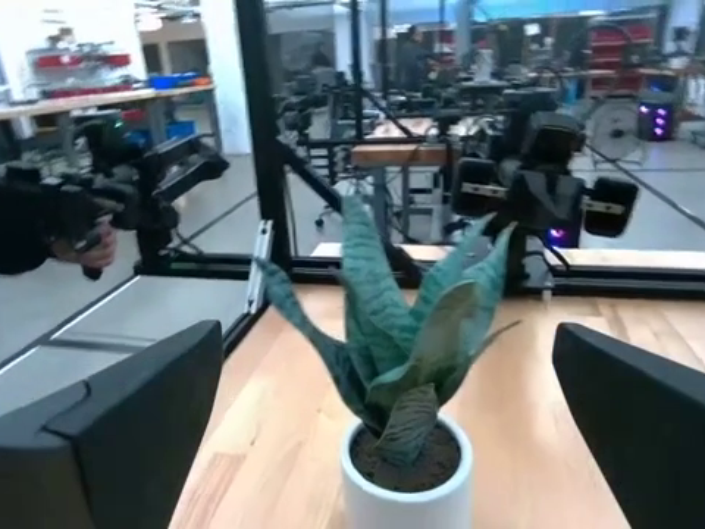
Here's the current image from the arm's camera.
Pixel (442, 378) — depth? 0.295 metres
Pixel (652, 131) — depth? 5.189 metres
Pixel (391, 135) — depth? 2.110 metres
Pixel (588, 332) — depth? 0.098 metres
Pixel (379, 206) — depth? 2.041 metres
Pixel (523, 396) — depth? 0.500 metres
